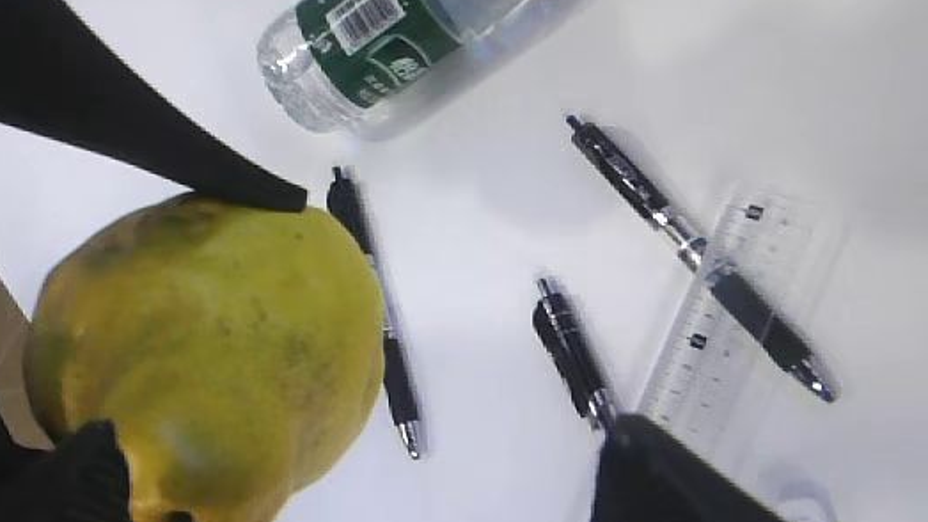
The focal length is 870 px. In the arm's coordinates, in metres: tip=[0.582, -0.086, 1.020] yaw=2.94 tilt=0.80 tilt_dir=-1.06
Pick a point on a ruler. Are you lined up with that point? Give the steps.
Ruler: at (763, 231)
Going straight down, the gripper lands at: (709, 407)
Error right in the picture ≈ 0.022 m
Error up in the picture ≈ 0.064 m
Picture right, in the arm's axes = (cos(yaw), sin(yaw)) = (cos(2.94), sin(2.94)) = (-0.980, 0.200)
Picture up, in the arm's axes = (-sin(yaw), cos(yaw)) = (-0.200, -0.980)
Move = error right * picture right + error up * picture up = 0.022 * (-0.980, 0.200) + 0.064 * (-0.200, -0.980) = (-0.034, -0.058) m
New position = tip + move = (0.582, -0.086) + (-0.034, -0.058) = (0.548, -0.144) m
Length of the move = sqrt((-0.034)^2 + (-0.058)^2) = 0.067 m
Lined up (within 0.02 m)? 0.067 >= 0.02, so no
